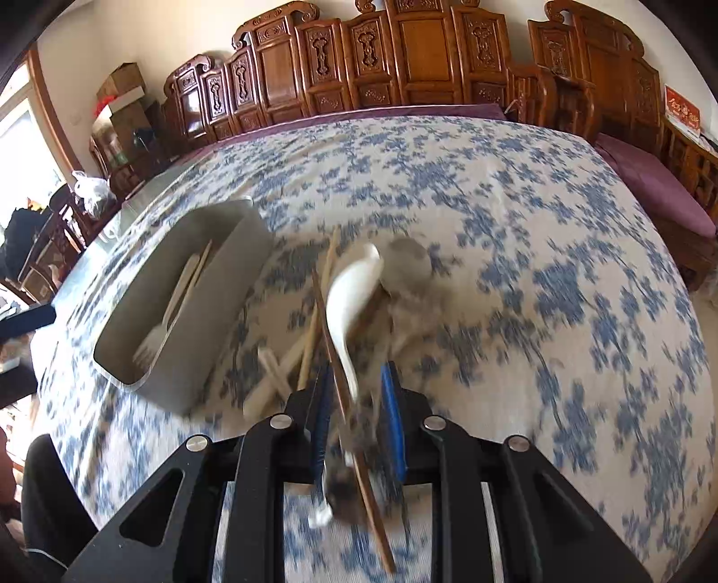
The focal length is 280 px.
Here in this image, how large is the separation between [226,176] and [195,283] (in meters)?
0.317

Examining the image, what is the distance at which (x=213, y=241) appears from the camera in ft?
0.993

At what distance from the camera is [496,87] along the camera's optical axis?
2.449ft

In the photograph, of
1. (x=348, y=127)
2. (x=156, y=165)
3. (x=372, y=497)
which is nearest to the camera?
(x=372, y=497)

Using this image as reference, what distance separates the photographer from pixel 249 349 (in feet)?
0.668

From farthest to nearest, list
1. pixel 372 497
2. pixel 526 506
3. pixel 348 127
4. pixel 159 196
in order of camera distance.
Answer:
pixel 159 196, pixel 348 127, pixel 372 497, pixel 526 506

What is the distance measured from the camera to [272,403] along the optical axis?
17.1 cm

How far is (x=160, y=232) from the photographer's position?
0.401 metres

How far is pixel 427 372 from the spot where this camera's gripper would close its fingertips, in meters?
0.057

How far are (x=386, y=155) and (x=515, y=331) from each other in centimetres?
31.5

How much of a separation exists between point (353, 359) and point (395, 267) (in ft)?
0.251

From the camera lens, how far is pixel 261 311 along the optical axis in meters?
0.225

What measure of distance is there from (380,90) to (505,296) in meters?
1.171

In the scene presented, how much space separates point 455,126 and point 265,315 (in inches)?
18.32

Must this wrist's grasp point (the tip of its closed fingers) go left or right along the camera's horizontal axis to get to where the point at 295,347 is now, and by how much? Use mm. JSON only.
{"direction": "left", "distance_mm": 45}

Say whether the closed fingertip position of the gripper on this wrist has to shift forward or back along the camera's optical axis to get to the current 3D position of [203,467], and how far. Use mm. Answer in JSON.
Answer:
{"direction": "back", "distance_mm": 73}

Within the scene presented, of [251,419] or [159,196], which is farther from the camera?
[159,196]

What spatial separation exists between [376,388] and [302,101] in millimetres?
1385

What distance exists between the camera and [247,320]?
222 millimetres

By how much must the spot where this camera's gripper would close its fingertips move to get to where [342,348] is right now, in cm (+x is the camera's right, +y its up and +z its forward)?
(-0.9, 1.1, 2.7)

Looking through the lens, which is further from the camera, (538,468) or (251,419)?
(251,419)

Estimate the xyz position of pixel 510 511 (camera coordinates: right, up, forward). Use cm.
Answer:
(3.8, -5.1, 4.5)

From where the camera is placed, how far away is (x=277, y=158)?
18.01 inches

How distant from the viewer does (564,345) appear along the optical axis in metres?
0.151

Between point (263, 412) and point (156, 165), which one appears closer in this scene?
point (263, 412)

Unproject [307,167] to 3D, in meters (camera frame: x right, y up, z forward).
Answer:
(-0.078, 0.212, 0.392)

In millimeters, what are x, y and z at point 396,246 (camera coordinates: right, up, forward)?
(31, 44, 212)
